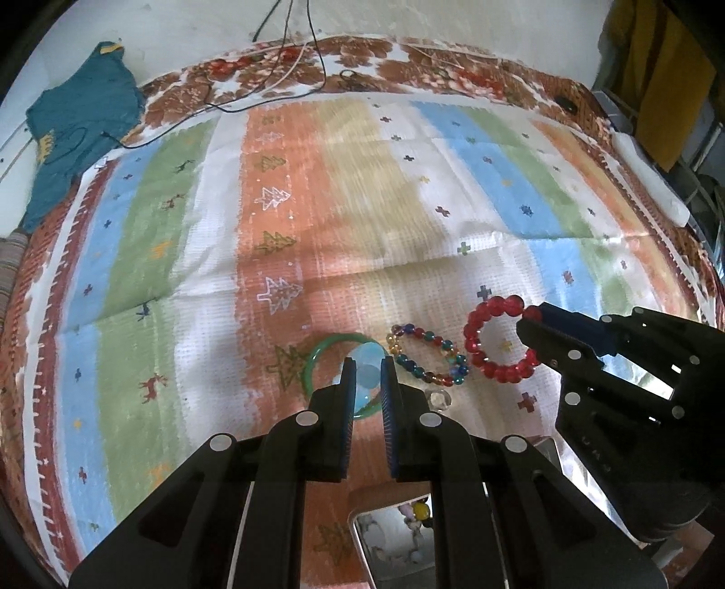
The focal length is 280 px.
estimated 3D distance, the spot at (409, 309) to the spot at (238, 368): 6.2 inches.
est. distance the spot at (328, 106) to the spot at (324, 288): 15.0 inches.
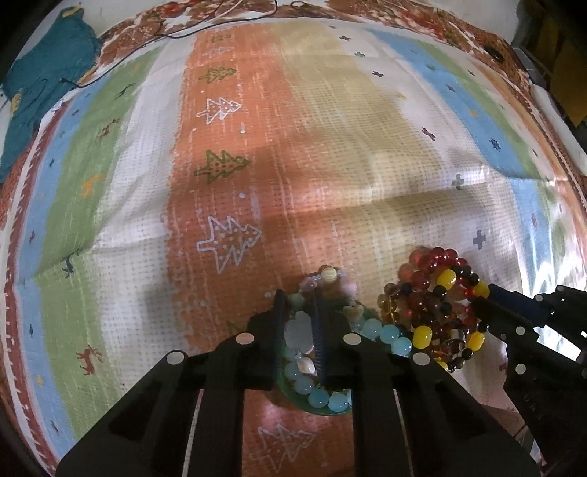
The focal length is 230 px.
estimated 3D distance, the spot at (332, 266) to the spot at (145, 182): 6.1 inches.
est. distance the spot at (440, 220) to the spot at (170, 72): 13.6 inches.
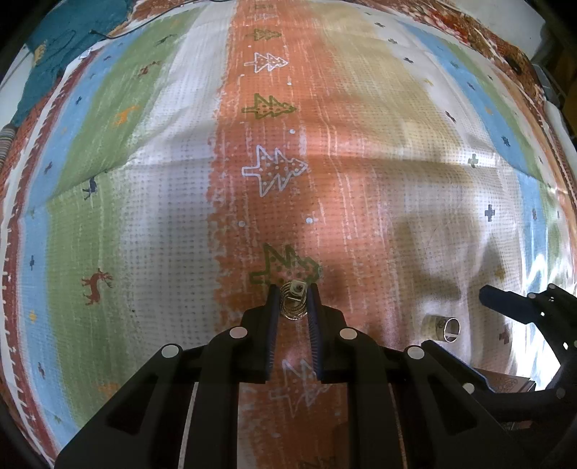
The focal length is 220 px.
estimated 3D distance, the spot at (303, 59) to the spot at (295, 282): 8.4 inches.
est. distance the spot at (266, 70) to the spot at (118, 305): 9.0 inches.
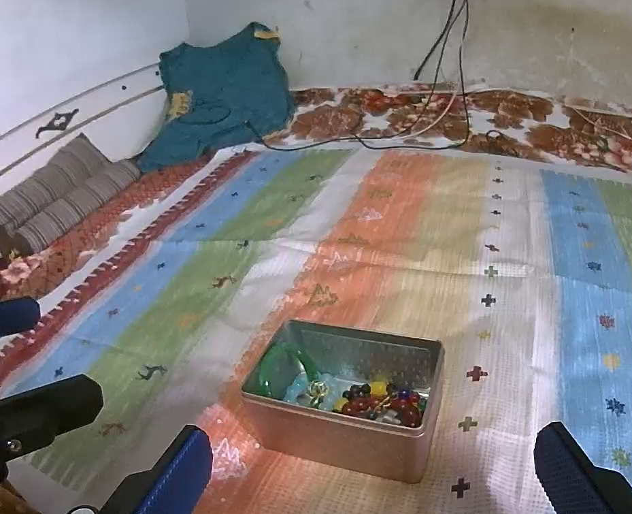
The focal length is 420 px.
estimated 3D distance, the spot at (591, 152) to the spot at (222, 261): 31.8 inches.
est. distance the spot at (333, 211) to the spot at (547, 155): 19.7 inches.
